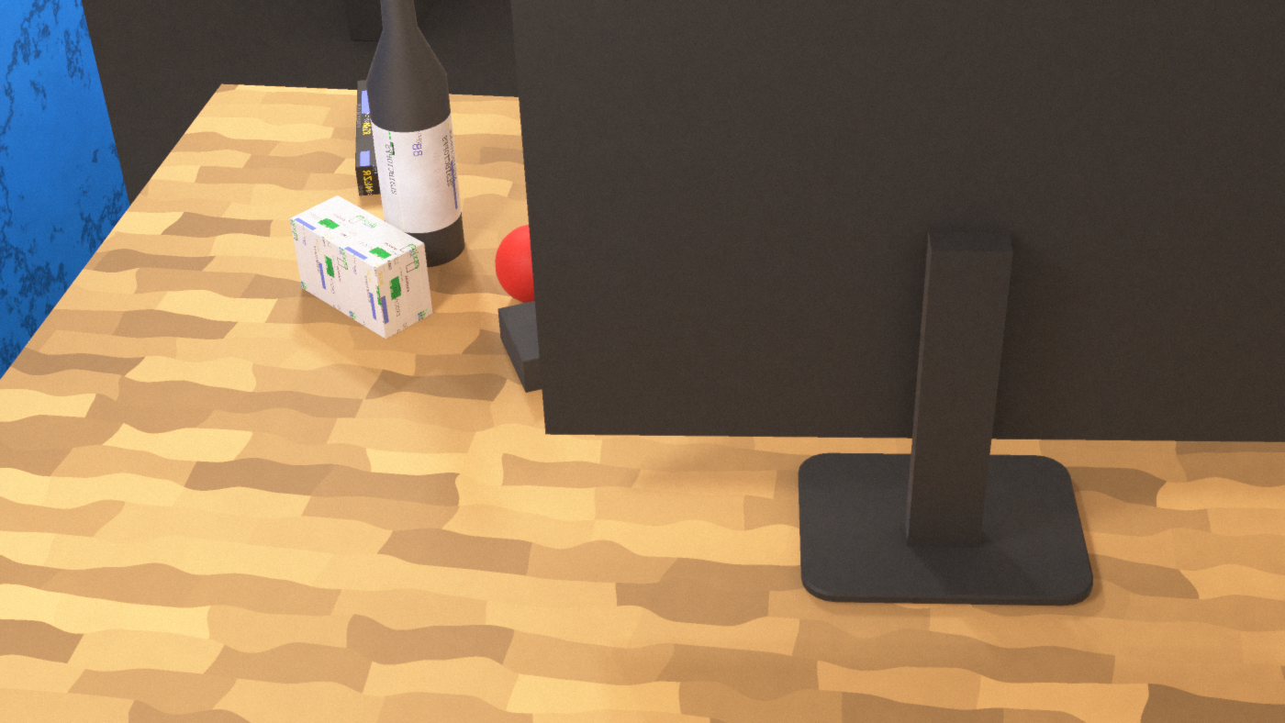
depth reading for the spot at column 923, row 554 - 1.33 m
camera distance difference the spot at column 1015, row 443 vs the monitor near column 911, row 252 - 0.24 m
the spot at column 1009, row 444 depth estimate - 1.45 m
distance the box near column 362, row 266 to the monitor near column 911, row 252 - 0.57 m
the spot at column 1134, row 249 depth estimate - 1.20 m
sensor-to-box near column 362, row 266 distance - 1.57 m
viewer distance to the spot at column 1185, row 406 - 1.28 m
